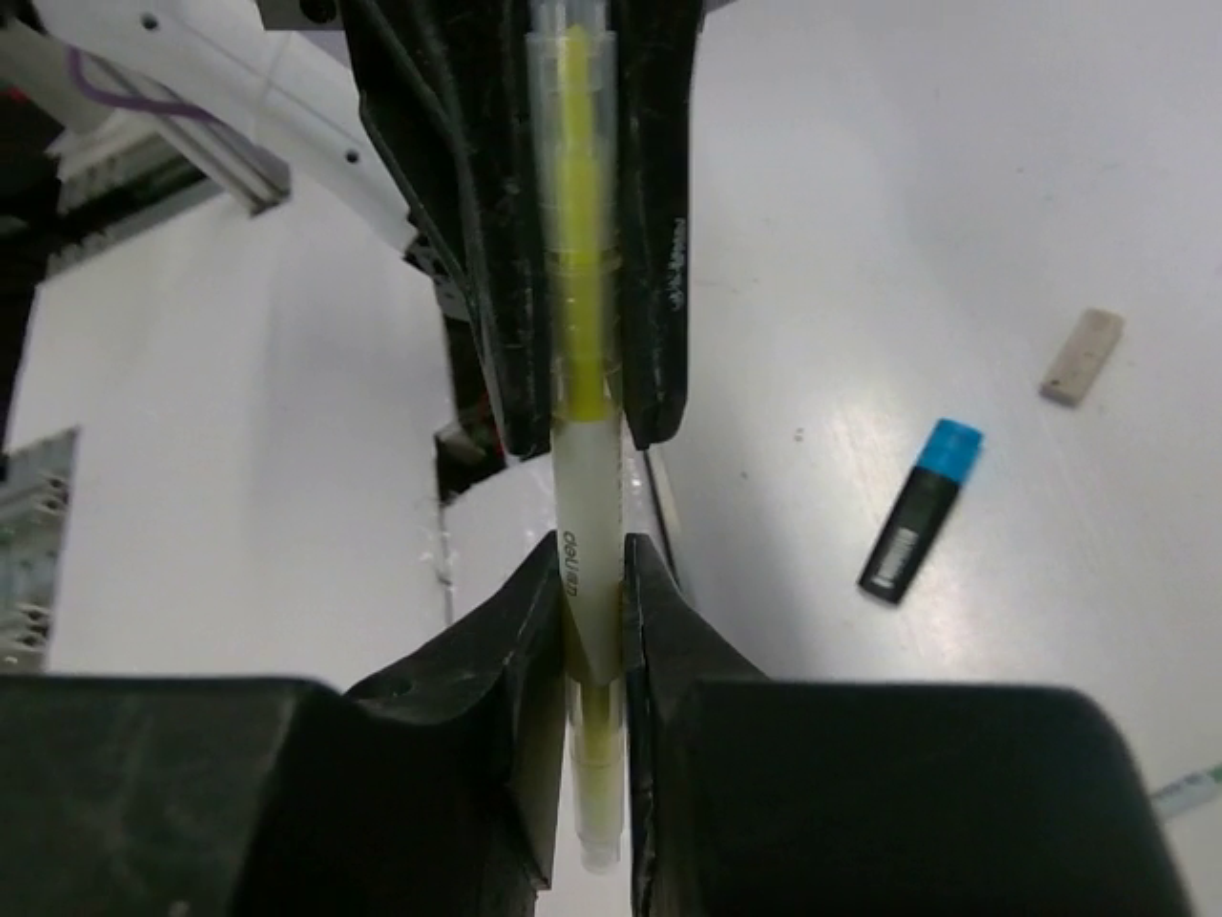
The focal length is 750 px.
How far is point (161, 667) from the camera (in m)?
0.543
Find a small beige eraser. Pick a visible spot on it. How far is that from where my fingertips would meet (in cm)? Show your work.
Where the fingertips would meet: at (597, 549), depth ≈ 14.9 cm
Small beige eraser: at (1089, 348), depth ≈ 40.1 cm
Forward = object depth - fingertip depth = 40.1 - 14.9 = 25.2 cm
Right of the fingertips ≈ 25.6 cm
Down from the fingertips ≈ -7.6 cm
Straight-line distance = √(forward² + right² + down²) = √(25.2² + 25.6² + (-7.6)²) = 36.7 cm
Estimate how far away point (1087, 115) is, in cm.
46.5
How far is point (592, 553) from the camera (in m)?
0.110
